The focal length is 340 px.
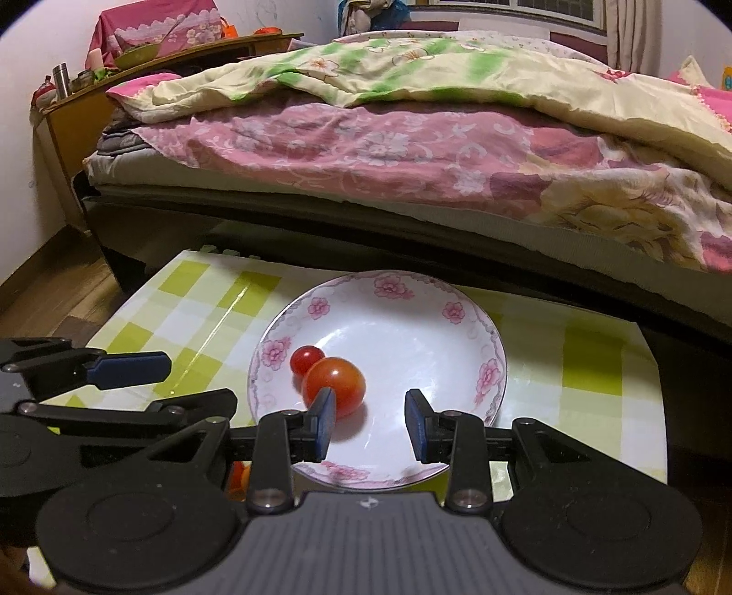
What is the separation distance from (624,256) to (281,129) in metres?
0.308

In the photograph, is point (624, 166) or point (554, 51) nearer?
point (624, 166)

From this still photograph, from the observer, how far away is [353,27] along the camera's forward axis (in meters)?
1.820

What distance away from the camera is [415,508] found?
0.179ft

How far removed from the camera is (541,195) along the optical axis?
0.187 metres

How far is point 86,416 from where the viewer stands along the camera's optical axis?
0.081m

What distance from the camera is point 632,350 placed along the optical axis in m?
0.217

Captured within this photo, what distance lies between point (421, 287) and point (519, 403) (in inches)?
4.68

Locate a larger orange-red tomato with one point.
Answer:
(337, 381)

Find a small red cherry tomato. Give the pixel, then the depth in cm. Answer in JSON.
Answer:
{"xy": [306, 359], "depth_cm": 23.9}

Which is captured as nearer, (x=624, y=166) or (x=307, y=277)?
(x=624, y=166)

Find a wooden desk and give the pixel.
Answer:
[72,130]

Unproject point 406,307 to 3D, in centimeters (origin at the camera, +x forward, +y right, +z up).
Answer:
(27.7, 3.1, 0.8)

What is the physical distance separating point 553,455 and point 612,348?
0.216 metres

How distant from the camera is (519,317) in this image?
0.256 metres

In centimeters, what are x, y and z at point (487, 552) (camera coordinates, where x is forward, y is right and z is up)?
(4.2, 1.9, -3.7)

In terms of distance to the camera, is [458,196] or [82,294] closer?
[458,196]

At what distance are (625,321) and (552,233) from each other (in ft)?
0.304

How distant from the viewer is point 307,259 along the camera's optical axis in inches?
13.86

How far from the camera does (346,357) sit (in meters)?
0.262
